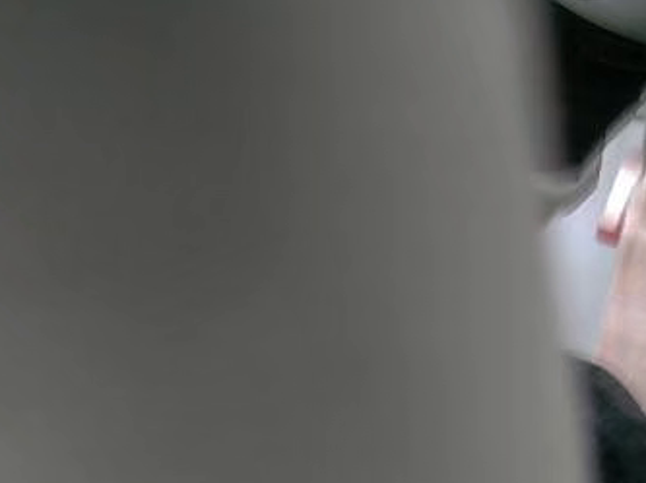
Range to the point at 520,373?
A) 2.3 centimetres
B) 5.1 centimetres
B) 5.1 centimetres
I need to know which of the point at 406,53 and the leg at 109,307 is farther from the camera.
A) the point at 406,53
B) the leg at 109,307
B) the leg at 109,307
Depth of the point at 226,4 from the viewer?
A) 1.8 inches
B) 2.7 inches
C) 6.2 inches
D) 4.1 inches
B) 2.7 inches
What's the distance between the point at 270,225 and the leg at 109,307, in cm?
1.8 centimetres
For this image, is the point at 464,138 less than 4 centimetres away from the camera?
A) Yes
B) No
B) No
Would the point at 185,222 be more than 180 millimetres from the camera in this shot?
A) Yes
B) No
B) No
